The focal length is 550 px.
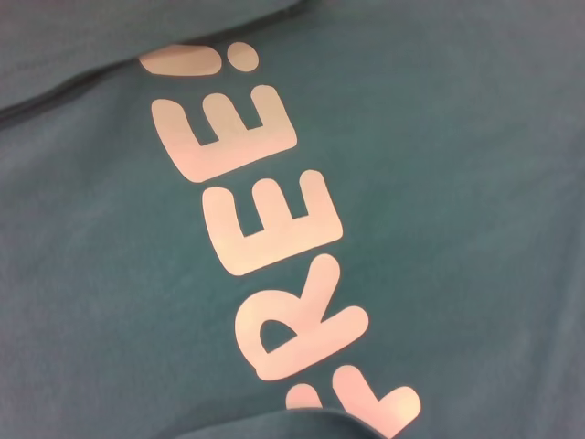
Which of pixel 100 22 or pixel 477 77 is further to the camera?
pixel 477 77

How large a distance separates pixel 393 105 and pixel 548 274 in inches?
4.03

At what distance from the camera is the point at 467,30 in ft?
0.937

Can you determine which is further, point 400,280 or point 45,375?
point 400,280

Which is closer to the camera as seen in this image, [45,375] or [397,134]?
[45,375]

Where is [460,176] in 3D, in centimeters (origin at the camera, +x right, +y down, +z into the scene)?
(7.3, -2.1, 25.1)

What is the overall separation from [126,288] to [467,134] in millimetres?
169

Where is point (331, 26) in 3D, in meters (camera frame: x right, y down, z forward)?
(0.015, -0.089, 0.255)

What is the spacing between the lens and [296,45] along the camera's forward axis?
9.62 inches

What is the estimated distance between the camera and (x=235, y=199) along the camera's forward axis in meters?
0.209

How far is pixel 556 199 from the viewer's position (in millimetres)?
266

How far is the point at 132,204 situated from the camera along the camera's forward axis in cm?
19.4

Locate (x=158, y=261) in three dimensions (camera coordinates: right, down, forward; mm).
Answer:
(-48, 13, 191)

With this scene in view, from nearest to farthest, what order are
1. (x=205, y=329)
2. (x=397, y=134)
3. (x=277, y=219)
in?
(x=205, y=329), (x=277, y=219), (x=397, y=134)

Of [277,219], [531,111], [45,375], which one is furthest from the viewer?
[531,111]

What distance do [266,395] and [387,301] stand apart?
60 millimetres

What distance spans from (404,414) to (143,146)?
13.6 centimetres

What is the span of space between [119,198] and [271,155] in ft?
0.201

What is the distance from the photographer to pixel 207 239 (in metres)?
0.199

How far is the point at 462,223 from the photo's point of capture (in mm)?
242

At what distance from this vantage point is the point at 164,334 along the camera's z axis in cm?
18.3

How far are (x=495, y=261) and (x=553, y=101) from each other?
0.341ft

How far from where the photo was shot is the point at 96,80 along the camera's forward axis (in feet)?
0.667
